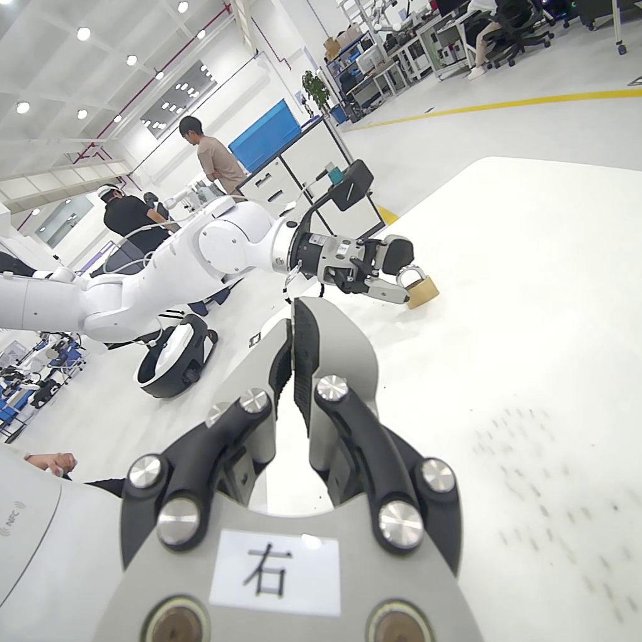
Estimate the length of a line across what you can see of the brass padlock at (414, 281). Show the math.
Physical size ~ 5.7 cm
Edge pixels: (407, 265), (425, 302)
Size in pixels = sqrt((425 - 407)**2 + (302 - 265)**2) = 41 px
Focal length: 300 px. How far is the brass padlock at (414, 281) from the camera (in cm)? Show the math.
Distance from the camera = focal length * physical size / size in pixels = 300 * 5.7 / 41 = 41.7 cm
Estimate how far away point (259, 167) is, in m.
1.949
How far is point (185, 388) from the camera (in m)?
2.531
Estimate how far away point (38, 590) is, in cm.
28.0
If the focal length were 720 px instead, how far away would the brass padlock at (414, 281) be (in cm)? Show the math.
Distance from the camera = focal length * physical size / size in pixels = 720 * 5.7 / 41 = 100.1 cm
